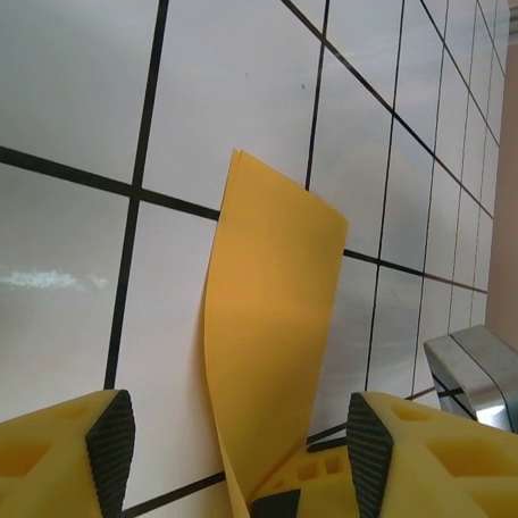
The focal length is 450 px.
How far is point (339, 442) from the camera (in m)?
0.211
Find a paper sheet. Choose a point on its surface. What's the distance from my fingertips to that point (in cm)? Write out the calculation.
Where the fingertips would meet: at (240, 411), depth ≈ 9.4 cm
Paper sheet: at (280, 239), depth ≈ 19.9 cm
Forward = object depth − fingertip depth = 19.9 − 9.4 = 10.5 cm
Right of the fingertips ≈ 1.9 cm
Down from the fingertips ≈ -3.8 cm
Distance = √(forward² + right² + down²) = √(10.5² + 1.9² + (-3.8)²) = 11.3 cm
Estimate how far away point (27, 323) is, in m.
0.113
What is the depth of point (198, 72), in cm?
15.5
